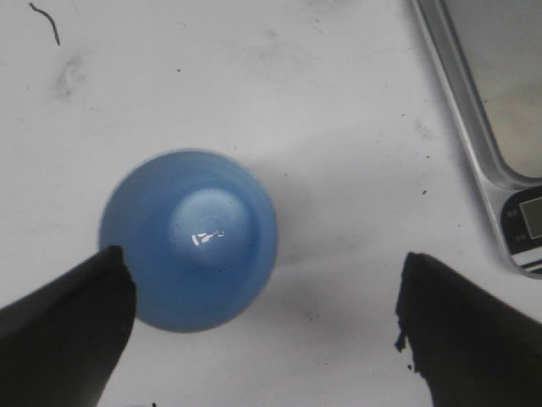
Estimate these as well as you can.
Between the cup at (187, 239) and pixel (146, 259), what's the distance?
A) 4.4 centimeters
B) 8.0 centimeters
A
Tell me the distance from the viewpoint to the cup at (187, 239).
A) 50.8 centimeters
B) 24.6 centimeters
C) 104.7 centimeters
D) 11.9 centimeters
B
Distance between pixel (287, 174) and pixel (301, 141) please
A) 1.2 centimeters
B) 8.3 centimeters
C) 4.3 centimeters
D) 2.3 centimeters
D
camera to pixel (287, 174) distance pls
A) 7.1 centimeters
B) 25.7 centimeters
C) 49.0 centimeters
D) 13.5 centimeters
B
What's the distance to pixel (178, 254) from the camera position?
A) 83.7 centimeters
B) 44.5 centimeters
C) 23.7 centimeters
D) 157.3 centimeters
C
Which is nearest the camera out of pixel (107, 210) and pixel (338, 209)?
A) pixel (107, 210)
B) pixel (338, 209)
A
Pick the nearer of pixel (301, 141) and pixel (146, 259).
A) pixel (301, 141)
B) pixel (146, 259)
B
